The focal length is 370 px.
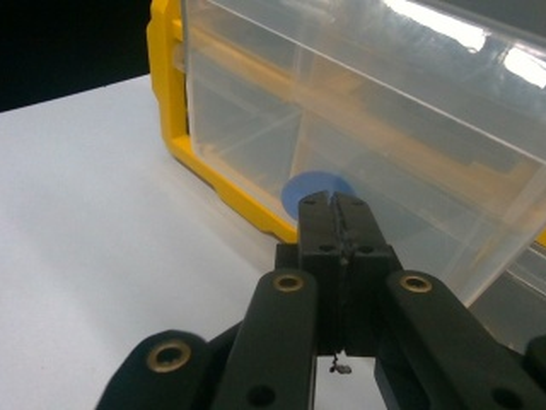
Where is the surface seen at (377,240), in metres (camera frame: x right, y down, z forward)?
(0.025, 0.008, 0.088)

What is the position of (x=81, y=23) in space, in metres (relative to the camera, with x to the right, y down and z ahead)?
(-0.222, -0.211, 0.439)

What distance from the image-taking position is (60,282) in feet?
0.772

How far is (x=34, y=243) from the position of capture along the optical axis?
0.254 m

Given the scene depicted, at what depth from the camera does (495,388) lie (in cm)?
4.9

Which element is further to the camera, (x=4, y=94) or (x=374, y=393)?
(x=4, y=94)

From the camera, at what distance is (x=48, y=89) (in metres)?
0.427

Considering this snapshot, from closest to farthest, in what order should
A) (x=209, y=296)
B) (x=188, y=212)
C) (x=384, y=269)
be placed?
(x=384, y=269)
(x=209, y=296)
(x=188, y=212)

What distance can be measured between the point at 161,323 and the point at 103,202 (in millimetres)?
116

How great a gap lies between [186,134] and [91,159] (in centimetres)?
8.3

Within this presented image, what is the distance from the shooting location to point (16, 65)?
403 mm

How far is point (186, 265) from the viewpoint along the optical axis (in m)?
0.255

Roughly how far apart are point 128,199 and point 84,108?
0.474 ft

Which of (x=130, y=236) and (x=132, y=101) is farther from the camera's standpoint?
(x=132, y=101)

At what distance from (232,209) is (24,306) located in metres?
0.146

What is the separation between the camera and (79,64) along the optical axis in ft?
1.463

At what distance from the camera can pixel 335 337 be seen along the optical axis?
0.083 meters
